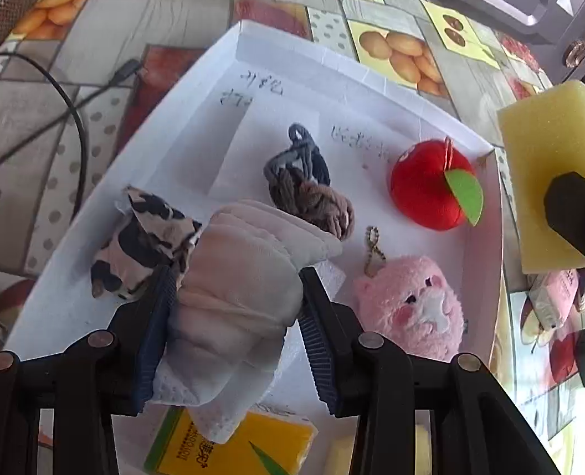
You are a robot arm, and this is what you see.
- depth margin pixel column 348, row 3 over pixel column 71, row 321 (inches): 7.8
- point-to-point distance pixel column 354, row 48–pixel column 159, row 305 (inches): 13.2
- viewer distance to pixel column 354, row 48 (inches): 12.7
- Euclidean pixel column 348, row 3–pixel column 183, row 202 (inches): 13.4
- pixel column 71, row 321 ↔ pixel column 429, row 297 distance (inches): 7.9
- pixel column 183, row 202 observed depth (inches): 8.1
